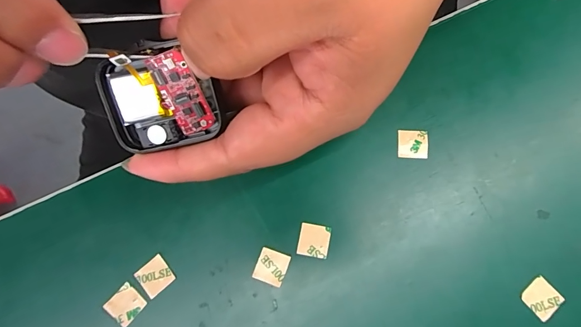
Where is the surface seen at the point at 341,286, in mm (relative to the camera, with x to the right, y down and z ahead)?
(26, 60, 170)

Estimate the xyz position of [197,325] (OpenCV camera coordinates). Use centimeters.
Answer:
(-4.4, 7.7, 17.6)

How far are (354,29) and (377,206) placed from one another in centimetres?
10.6

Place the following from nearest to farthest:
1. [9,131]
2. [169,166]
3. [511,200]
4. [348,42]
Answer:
[348,42] → [169,166] → [511,200] → [9,131]

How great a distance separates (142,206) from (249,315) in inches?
3.10

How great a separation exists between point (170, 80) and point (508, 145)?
0.165 meters

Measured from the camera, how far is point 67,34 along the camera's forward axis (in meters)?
0.108

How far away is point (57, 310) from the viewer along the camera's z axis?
7.40 inches

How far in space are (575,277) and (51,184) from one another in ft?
3.877

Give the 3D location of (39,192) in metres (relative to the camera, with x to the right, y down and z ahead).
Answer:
(-0.663, 0.073, 1.011)

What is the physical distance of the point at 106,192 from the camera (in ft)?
0.641

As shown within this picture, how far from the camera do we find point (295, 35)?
0.289 ft

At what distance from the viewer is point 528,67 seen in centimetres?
17.7

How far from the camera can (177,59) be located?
4.83 inches

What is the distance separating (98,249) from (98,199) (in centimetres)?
2.6

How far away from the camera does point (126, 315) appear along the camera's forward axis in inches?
7.14

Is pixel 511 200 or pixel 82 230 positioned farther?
pixel 82 230

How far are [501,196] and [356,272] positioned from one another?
85 mm

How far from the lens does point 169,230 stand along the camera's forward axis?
0.187 m

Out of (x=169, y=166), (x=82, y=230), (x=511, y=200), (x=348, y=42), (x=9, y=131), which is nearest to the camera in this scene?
(x=348, y=42)

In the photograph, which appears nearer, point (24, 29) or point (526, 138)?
point (24, 29)

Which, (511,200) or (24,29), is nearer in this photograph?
(24,29)

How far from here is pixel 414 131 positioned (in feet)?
0.582
